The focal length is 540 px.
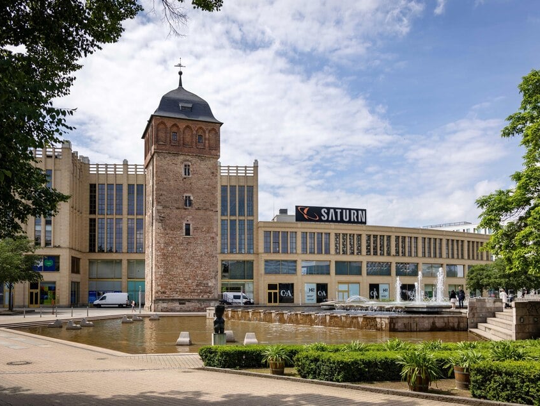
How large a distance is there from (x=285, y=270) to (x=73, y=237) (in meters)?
26.6

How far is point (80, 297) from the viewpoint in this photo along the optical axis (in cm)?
6713

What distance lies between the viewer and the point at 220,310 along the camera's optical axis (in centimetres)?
1705

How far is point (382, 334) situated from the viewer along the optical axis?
964 inches

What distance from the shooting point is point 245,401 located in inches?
365

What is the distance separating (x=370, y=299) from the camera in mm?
73139

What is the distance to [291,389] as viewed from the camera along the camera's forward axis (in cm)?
1043

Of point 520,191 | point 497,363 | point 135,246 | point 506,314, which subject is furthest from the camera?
point 135,246

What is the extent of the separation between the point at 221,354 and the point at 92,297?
194ft

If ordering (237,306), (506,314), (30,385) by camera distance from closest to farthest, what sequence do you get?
(30,385) < (506,314) < (237,306)

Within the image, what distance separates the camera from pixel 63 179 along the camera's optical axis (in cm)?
6197

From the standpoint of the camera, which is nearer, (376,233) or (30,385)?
(30,385)

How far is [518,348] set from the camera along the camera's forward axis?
11113 mm

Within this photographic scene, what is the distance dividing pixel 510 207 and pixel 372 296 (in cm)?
5657

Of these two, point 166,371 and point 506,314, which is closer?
point 166,371

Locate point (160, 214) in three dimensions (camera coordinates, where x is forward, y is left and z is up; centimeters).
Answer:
(4945, 1009, -103)

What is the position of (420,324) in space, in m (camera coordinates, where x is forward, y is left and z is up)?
(25.31, -7.13, -5.76)

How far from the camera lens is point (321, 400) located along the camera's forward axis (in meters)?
9.25

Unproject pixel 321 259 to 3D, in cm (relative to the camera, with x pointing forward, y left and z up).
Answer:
(7154, -690, -746)

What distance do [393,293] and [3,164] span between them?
234 feet

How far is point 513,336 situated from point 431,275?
6110 centimetres

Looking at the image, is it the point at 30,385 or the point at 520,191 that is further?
the point at 520,191

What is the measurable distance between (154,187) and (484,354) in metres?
42.2
